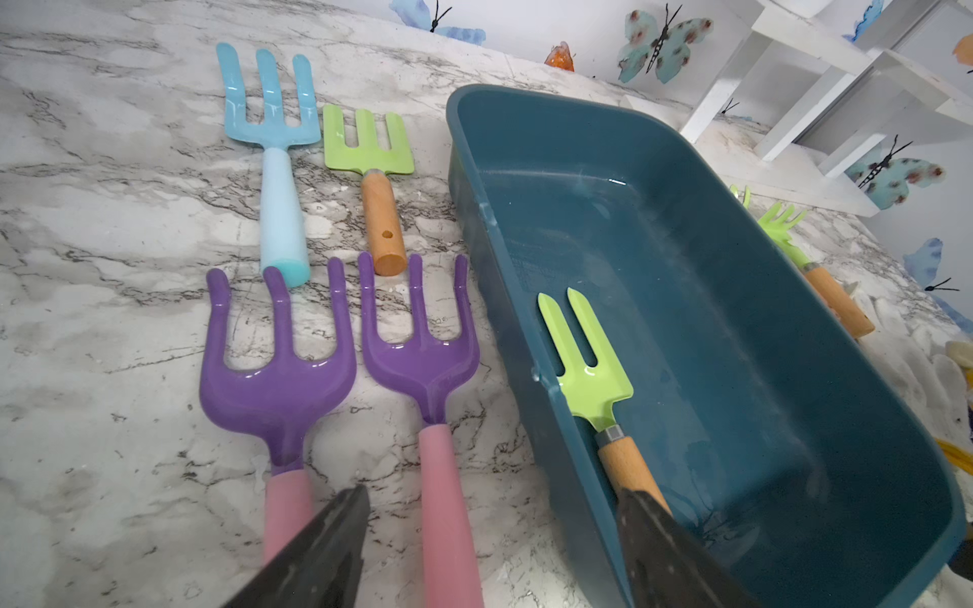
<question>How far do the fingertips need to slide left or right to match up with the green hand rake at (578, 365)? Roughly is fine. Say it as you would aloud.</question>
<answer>right two inches</answer>
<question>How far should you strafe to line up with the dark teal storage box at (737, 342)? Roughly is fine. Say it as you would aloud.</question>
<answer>right eight inches</answer>
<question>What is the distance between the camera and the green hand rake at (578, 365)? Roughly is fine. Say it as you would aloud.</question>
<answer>nine inches</answer>
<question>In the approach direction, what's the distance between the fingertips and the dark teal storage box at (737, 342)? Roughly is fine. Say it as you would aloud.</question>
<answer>seven inches</answer>
